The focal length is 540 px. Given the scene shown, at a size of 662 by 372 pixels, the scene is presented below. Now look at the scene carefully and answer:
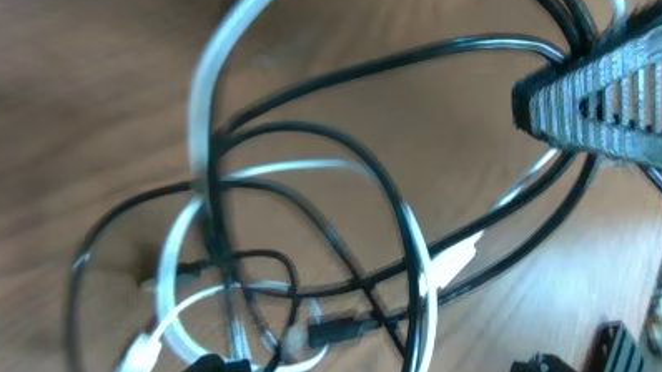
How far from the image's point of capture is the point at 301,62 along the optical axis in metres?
0.457

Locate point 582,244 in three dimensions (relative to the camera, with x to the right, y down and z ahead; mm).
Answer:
(301, 70, 618)

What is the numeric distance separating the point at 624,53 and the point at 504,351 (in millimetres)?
393

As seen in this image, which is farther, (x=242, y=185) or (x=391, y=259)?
(x=391, y=259)

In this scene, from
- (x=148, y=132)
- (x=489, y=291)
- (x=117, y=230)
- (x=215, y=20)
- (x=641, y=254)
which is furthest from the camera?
(x=641, y=254)

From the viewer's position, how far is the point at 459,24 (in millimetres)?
620

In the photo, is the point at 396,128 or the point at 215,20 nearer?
the point at 215,20

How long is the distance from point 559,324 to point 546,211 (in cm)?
12.8

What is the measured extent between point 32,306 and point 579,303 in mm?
517

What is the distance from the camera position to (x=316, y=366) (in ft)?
1.216

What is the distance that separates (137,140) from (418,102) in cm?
27.6

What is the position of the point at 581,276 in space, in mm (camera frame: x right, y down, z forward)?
(287, 104, 592)

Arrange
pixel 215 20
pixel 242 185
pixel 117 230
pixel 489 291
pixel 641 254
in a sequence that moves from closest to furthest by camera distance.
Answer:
pixel 117 230 < pixel 242 185 < pixel 215 20 < pixel 489 291 < pixel 641 254

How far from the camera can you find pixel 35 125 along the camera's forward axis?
1.066 feet

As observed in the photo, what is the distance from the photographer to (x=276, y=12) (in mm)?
461

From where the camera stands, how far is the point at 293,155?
420mm

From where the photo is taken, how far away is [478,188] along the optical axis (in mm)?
536

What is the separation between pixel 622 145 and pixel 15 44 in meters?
0.334

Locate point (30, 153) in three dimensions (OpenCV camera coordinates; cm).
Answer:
(-16.7, -1.8, 31.8)

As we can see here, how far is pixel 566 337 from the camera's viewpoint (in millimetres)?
540

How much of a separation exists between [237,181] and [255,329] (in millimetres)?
102

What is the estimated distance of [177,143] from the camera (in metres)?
0.369

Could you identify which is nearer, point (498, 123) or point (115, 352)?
point (115, 352)
